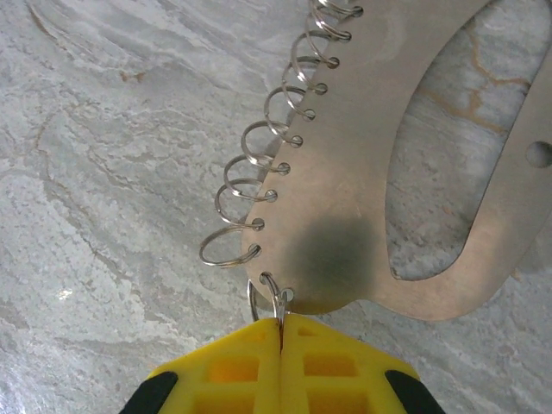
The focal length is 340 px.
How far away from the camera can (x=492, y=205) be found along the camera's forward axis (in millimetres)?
106

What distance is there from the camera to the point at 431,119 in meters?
0.113

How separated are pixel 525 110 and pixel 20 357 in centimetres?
21.7

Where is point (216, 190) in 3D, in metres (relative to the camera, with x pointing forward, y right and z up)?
(0.129, -0.023, 0.007)

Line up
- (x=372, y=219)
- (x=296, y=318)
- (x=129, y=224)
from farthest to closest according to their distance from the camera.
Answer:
(x=129, y=224) → (x=372, y=219) → (x=296, y=318)

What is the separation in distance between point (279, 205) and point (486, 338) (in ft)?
0.257

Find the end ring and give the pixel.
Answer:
[266, 298]

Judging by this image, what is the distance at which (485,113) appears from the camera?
0.357 feet

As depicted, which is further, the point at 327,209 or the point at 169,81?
the point at 169,81

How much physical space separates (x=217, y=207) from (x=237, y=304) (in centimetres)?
3.7

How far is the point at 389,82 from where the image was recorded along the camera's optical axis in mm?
113

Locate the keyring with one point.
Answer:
(297, 141)

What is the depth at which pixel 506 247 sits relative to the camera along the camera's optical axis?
0.341 ft

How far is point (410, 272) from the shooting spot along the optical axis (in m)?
0.111

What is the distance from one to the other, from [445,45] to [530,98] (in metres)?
0.032

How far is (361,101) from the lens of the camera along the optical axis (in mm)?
114

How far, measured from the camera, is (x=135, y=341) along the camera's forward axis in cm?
13.2

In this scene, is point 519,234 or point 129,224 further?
point 129,224

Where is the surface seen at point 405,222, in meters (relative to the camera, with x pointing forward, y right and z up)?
(0.112, 0.043, -0.005)
